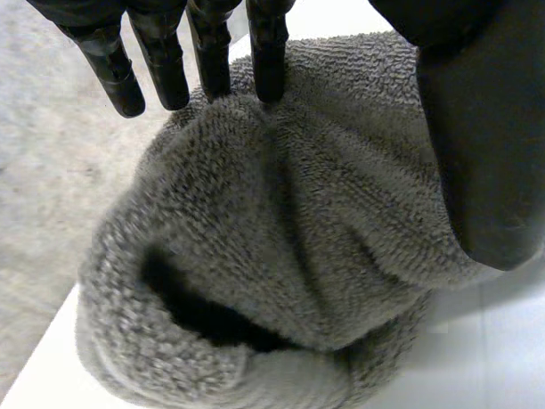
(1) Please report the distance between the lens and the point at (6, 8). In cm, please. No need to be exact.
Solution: 54 cm
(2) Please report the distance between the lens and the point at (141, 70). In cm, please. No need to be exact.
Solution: 69 cm
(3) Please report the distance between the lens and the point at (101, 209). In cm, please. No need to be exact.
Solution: 58 cm
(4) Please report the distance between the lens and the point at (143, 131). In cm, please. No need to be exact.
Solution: 67 cm
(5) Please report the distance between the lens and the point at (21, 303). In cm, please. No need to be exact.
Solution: 48 cm
